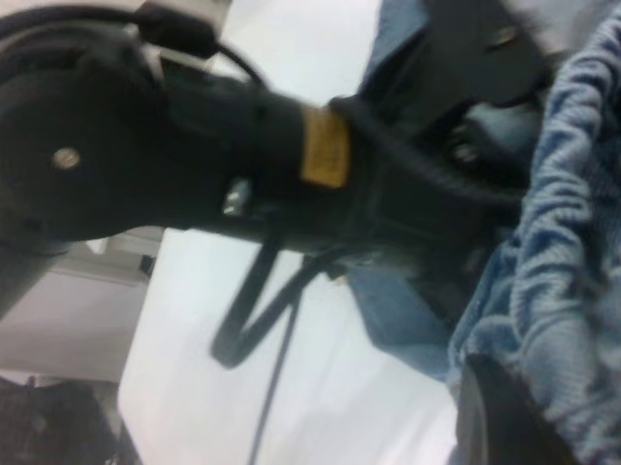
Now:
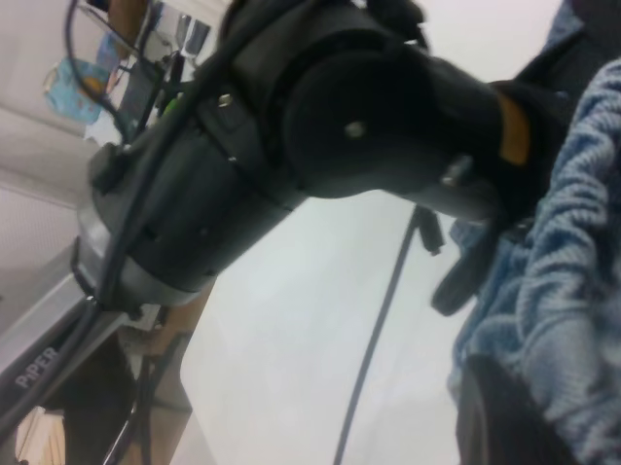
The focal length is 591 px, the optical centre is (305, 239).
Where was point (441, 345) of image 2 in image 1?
[315, 319]
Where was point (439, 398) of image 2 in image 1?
[316, 368]
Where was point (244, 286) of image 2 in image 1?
[165, 304]
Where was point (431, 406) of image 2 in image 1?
[311, 377]
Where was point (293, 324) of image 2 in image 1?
[204, 330]
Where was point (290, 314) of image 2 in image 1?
[201, 321]
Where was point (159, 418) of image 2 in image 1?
out of view
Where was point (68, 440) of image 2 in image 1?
out of view
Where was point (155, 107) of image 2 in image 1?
hidden
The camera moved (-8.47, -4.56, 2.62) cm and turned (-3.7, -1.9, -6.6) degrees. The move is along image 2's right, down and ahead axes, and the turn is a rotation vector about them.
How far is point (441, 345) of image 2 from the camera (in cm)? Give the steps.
In image 1: (315, 319)
Lens distortion: small
Without the rotation = (315, 319) rotated by (3.7, 1.9, 6.6) degrees = (327, 282)
Shift in x = 327 − 441 = -114 px
Pixels from centre = 327 − 305 = 22 px
Depth = (focal length × move right − pixels from centre × move ahead) ÷ shift = (591 × (-8.47) − 22 × 2.62) ÷ (-114) = (-5005.77 − 57.64) ÷ (-114) = -5063.41 ÷ (-114) = 44.4 cm
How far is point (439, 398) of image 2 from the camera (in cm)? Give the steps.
In image 1: (316, 368)
Lens distortion: small
Without the rotation = (316, 368) rotated by (3.7, 1.9, 6.6) degrees = (323, 330)
Shift in x = 323 − 439 = -116 px
Pixels from centre = 323 − 305 = 18 px
Depth = (focal length × move right − pixels from centre × move ahead) ÷ shift = (591 × (-8.47) − 18 × 2.62) ÷ (-116) = (-5005.77 − 47.16) ÷ (-116) = -5052.93 ÷ (-116) = 43.6 cm
